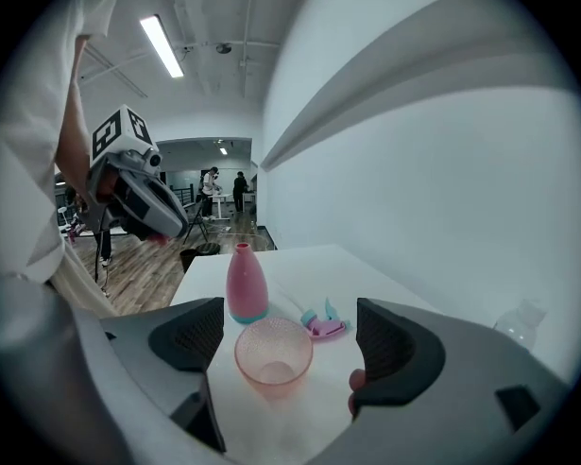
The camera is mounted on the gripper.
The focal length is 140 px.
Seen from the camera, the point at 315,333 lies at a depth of 0.7 feet.
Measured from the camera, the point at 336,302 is 1.0 feet away.
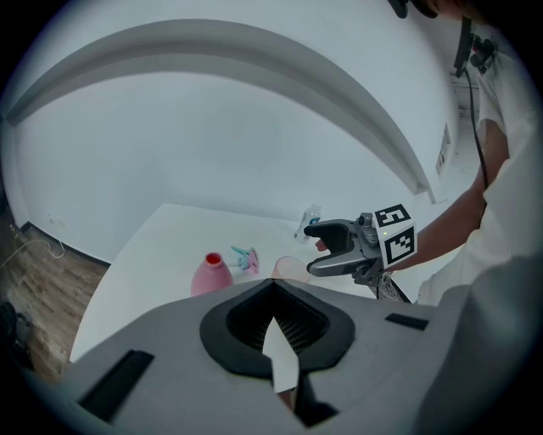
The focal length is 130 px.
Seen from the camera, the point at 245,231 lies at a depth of 1.6 feet.
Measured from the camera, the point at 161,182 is 1.6 feet away.
